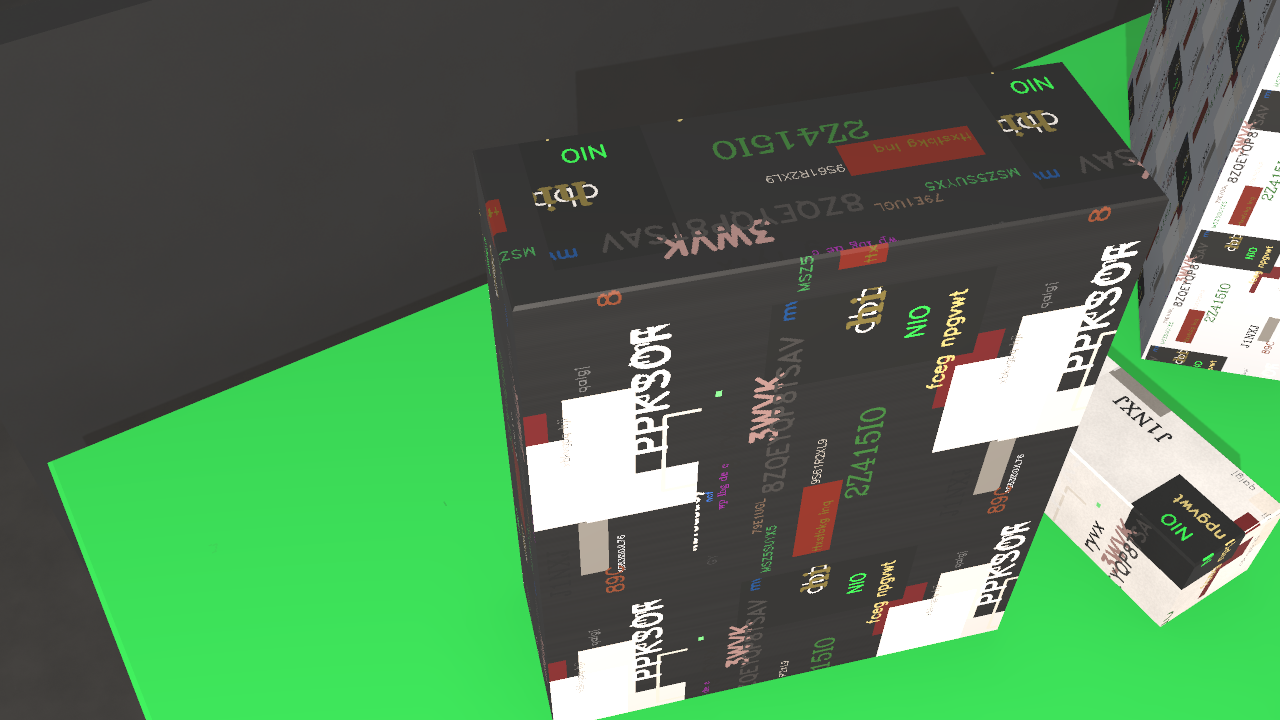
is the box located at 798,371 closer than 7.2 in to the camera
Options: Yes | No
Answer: No
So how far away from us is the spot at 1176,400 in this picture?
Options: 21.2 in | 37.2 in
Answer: 21.2 in
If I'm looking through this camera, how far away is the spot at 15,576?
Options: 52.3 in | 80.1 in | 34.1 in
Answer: 52.3 in
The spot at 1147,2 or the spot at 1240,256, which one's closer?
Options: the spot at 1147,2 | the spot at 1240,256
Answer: the spot at 1240,256
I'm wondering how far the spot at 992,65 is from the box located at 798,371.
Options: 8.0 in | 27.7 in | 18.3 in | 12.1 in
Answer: 18.3 in
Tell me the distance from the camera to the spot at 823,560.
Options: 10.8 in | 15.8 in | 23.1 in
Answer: 15.8 in
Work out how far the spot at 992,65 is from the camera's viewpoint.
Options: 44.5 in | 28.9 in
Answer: 28.9 in
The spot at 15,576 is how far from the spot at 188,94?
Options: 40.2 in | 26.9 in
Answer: 40.2 in
